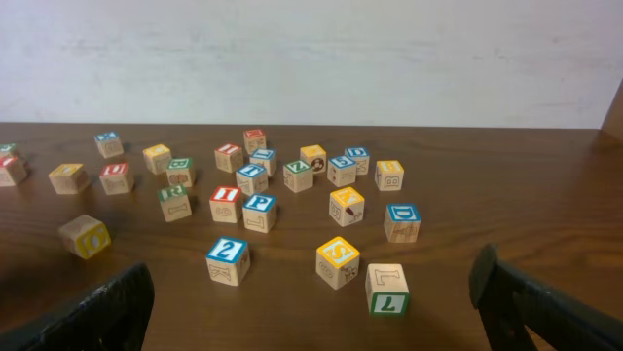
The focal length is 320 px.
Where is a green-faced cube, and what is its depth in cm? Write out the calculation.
Location: (297, 170)
Opposite edges: (297, 160), (300, 190)
Span in pixels = √((300 - 297)² + (190 - 160)²) = 30 px
Real span ≈ 4.0 cm
Distance from the camera = focal length · real span / span in pixels = 320 · 4.0 / 30 = 42.7 cm
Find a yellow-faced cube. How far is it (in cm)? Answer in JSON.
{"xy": [83, 233], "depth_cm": 30.9}
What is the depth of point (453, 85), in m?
0.573
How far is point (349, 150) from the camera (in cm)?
45.2
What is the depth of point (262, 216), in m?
0.342
